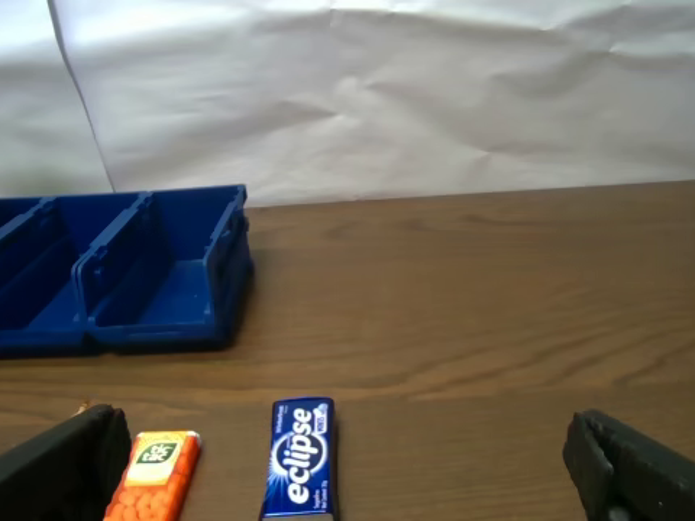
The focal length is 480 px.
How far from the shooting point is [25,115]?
0.550m

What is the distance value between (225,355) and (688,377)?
0.335 meters

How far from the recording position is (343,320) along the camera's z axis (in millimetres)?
402

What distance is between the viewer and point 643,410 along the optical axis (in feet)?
0.985

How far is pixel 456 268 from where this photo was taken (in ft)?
1.518

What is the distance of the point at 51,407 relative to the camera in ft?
1.100

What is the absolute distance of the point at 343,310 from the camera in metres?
0.414

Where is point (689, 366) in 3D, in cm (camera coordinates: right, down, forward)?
(24.2, 7.5, 33.0)

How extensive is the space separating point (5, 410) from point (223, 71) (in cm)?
38.8

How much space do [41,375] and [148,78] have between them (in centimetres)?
33.8

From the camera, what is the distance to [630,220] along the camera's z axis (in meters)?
0.530

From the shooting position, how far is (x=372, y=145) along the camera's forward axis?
0.583 m

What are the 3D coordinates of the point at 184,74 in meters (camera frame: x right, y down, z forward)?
(-0.182, -0.208, 0.532)

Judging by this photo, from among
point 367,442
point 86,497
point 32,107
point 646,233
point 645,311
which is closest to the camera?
point 86,497

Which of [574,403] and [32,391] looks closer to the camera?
[574,403]

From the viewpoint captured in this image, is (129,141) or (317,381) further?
(129,141)

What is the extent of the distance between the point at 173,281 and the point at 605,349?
0.388 metres

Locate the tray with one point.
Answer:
(167, 326)
